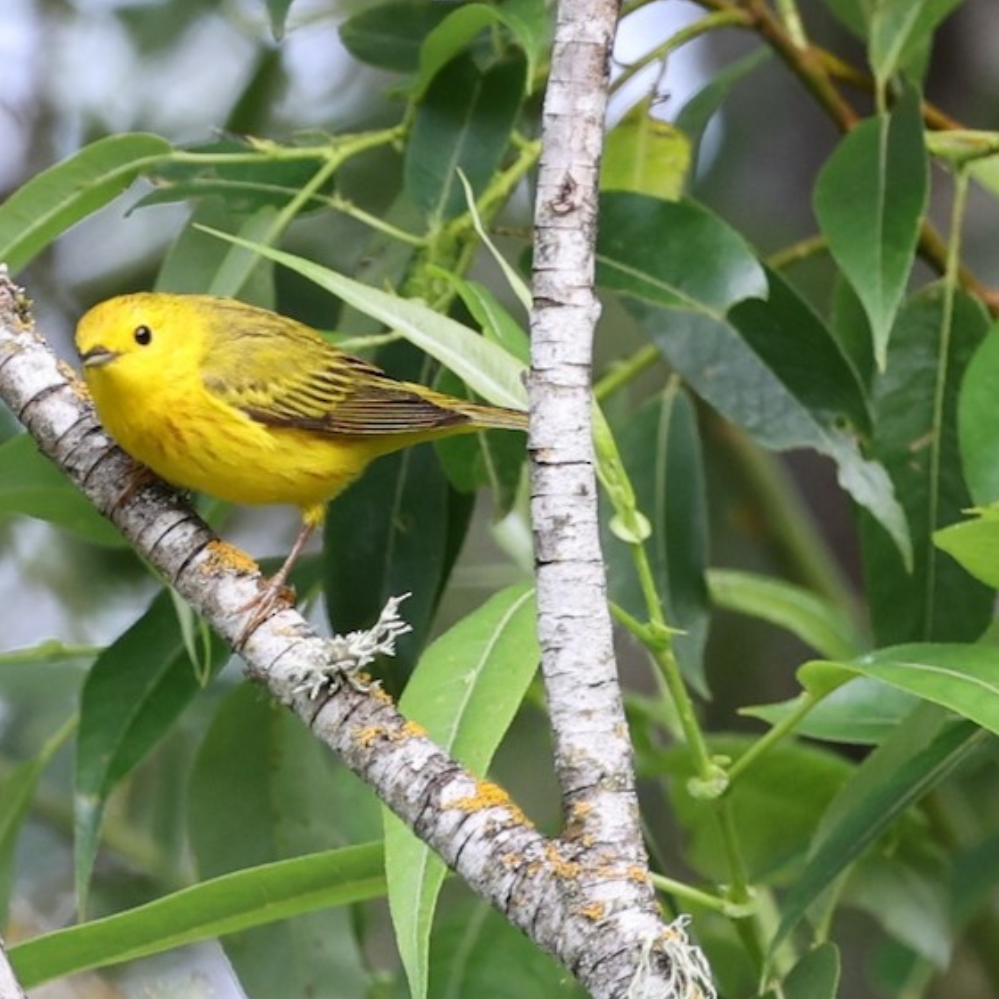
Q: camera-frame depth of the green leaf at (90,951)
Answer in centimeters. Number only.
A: 87.8
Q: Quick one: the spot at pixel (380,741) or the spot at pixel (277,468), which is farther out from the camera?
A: spot at pixel (277,468)
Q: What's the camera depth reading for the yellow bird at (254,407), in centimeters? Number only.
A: 100.8
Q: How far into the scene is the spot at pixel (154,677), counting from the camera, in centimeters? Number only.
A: 97.5
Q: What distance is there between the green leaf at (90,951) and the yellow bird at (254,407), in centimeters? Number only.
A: 19.6
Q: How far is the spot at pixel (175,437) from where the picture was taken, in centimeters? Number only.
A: 101.0
